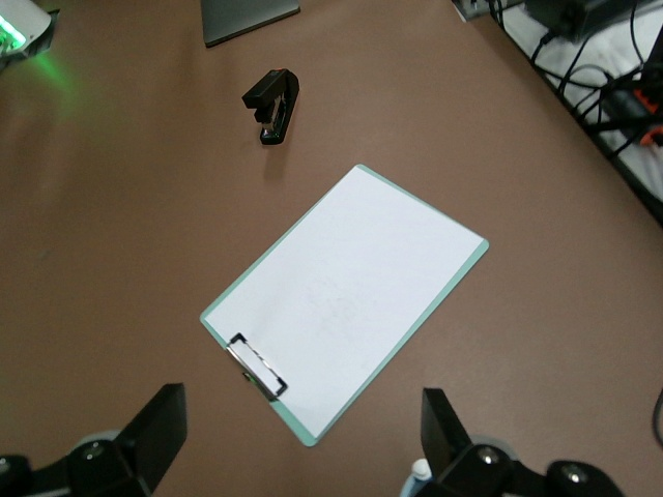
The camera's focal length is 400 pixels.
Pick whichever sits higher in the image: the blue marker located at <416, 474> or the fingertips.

the fingertips

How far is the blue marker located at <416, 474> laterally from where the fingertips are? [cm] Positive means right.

7.1

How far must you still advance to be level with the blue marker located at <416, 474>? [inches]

4.3

